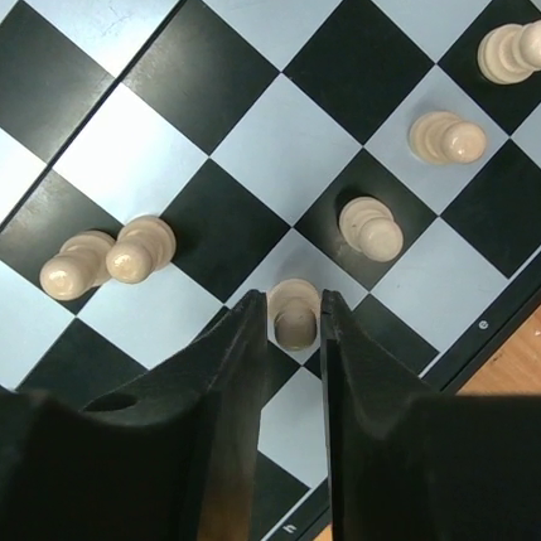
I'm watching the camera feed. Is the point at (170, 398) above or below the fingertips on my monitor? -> Below
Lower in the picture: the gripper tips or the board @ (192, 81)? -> The gripper tips
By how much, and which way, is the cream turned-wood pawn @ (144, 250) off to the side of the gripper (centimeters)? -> Left 3.7 cm
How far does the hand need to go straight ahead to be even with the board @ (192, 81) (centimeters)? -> 4.9 cm
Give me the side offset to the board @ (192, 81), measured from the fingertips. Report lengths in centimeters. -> Left 2.9 cm
